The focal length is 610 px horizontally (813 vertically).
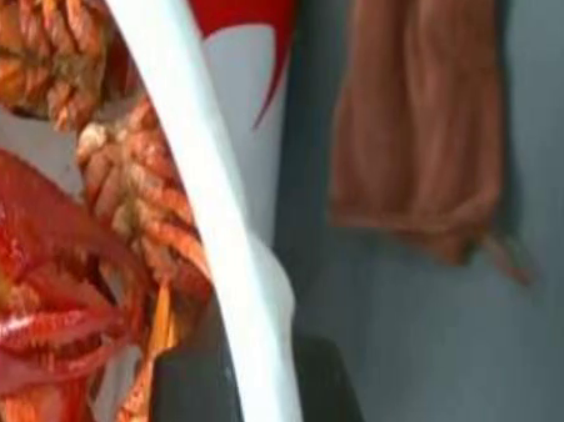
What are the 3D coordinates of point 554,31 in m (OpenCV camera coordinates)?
(0.145, -0.072, 0.363)

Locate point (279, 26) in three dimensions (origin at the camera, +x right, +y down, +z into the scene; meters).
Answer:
(-0.003, -0.098, 0.448)

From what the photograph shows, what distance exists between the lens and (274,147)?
49.0cm

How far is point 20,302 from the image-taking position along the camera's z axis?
0.135 meters

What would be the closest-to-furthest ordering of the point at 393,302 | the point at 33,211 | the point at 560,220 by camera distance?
the point at 33,211 < the point at 560,220 < the point at 393,302

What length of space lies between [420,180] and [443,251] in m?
0.044

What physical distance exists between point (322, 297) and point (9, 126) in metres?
0.406

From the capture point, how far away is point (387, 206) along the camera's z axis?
434 mm

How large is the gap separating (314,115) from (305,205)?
0.196ft

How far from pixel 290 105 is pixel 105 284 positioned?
0.378 metres

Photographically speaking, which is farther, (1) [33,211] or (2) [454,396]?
(2) [454,396]

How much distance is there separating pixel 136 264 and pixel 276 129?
1.134 ft

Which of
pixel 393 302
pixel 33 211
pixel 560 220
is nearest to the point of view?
pixel 33 211

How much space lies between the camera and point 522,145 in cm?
38.8

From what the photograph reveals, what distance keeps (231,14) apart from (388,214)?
146mm

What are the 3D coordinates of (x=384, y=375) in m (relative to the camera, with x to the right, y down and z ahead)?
(0.080, 0.099, 0.500)

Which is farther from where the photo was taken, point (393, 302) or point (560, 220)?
point (393, 302)

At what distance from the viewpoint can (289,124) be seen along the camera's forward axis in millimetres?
513

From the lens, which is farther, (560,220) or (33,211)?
(560,220)

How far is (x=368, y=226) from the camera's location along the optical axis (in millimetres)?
453

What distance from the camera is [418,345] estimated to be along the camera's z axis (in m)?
0.469

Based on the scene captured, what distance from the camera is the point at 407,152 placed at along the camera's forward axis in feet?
1.343

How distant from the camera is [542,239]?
1.284 ft
